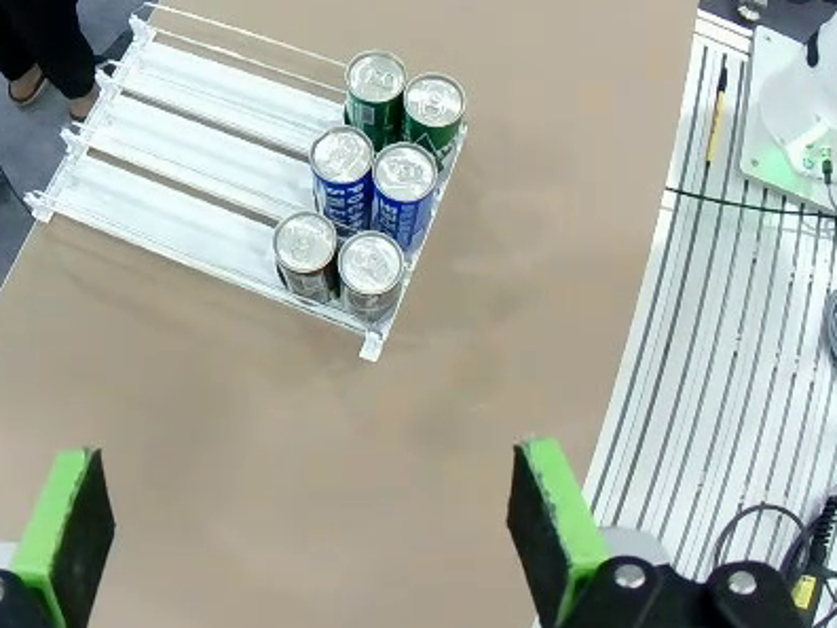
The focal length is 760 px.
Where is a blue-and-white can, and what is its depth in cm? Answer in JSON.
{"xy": [343, 153], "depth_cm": 60.6}
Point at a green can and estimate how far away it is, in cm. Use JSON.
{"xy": [377, 77], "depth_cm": 63.0}
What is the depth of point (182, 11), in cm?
83.4
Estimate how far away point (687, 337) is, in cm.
80.8
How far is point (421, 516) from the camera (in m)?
0.638
